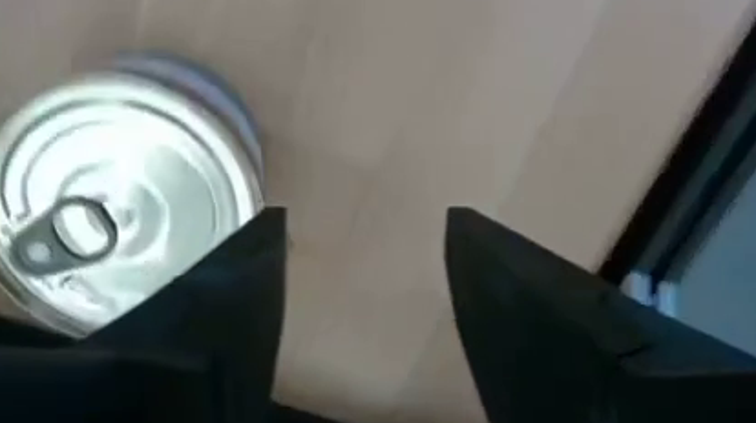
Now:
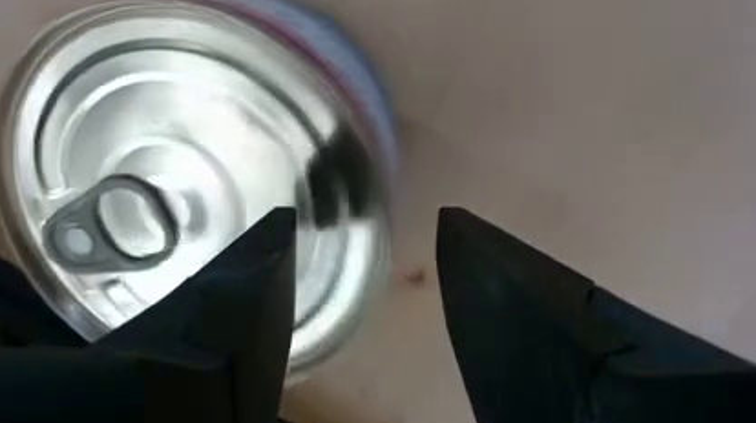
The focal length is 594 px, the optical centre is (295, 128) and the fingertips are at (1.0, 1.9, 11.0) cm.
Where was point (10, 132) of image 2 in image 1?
out of view
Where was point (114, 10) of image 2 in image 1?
[67, 86]
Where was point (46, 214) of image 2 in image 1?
[11, 235]
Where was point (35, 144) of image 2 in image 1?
[0, 185]
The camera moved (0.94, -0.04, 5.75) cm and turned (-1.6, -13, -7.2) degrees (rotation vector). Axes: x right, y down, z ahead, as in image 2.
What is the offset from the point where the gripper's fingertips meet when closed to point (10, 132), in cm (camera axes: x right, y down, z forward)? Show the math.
Match in image 1: out of view, so can't triangulate
Depth by eye ≈ 11.0 cm
Right of the camera = (x - centre x) * depth / focal length = (10 - 295) * 11.0 / 594 = -5.3 cm
Down from the camera = (y - centre y) * depth / focal length = (132 - 128) * 11.0 / 594 = 0.1 cm
From the fingertips = (right, down, depth) - fingertips = (-5.3, 0.1, 11.0) - (1.0, 1.9, 11.0) = (-6.3, -1.8, 0.0) cm
If I closed now, would that point be between the fingertips? no
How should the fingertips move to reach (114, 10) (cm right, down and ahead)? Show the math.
Match in image 1: (67, 86)
Lens distortion: small
With the camera's turn undone = (67, 86) rotated by (1.6, 13, 7.2) degrees = (218, 54)
Disparity in x = 218 - 114 = 104 px
Pixels from centre = 218 - 295 = -77 px
Depth = (focal length * move right - pixels from centre * move ahead) / disparity = (594 * 0.94 - (-77) * 5.75) / 104 = (558.36 - (-442.75)) / 104 = 1001.11 / 104 = 9.6 cm
Right of the camera = (x - centre x) * depth / focal length = (114 - 295) * 9.6 / 594 = -2.9 cm
Down from the camera = (y - centre y) * depth / focal length = (10 - 128) * 9.6 / 594 = -1.9 cm
From the fingertips = (right, down, depth) - fingertips = (-2.9, -1.9, 9.6) - (1.0, 1.9, 11.0) = (-3.9, -3.8, -1.4) cm
If I closed now, would that point be between the fingertips? no
